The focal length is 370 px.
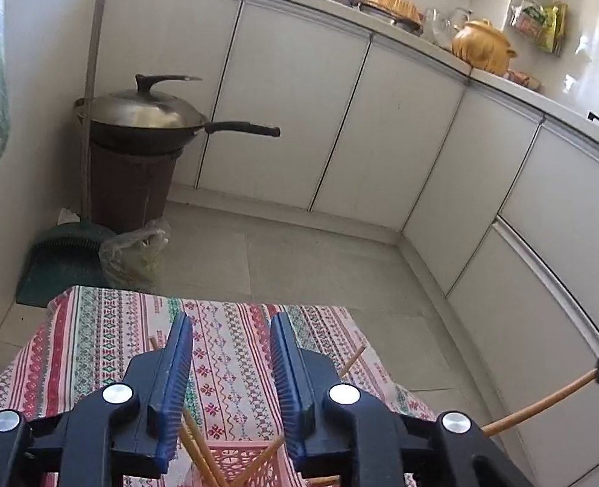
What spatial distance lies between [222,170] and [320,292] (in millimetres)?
492

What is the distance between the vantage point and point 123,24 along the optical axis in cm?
82.1

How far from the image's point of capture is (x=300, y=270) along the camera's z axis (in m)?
1.167

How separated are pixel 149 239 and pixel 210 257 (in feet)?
1.116

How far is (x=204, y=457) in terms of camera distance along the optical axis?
24.6 centimetres

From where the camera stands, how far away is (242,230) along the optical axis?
1.227 metres

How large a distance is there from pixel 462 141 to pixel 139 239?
3.464ft

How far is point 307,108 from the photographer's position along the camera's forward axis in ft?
3.593

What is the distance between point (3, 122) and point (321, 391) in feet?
0.555

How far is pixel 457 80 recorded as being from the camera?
1123 millimetres

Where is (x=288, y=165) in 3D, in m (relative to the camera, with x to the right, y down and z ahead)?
(-0.034, -0.253, 1.199)

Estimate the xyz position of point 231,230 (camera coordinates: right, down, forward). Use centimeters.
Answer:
(-22.2, -4.1, 120.3)

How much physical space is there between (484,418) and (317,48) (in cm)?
116.0

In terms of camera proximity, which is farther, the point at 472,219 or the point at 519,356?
the point at 472,219

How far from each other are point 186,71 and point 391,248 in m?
1.008

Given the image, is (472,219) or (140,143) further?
(472,219)

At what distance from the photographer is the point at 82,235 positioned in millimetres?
781

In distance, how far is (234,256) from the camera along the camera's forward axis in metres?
1.105

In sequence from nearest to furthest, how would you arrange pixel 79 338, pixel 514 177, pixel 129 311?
pixel 79 338
pixel 129 311
pixel 514 177

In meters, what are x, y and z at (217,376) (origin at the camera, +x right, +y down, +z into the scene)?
(-0.097, 0.166, 0.434)

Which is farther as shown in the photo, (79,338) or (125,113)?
(125,113)

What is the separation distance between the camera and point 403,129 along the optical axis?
1.197m

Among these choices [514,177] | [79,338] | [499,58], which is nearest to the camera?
[79,338]
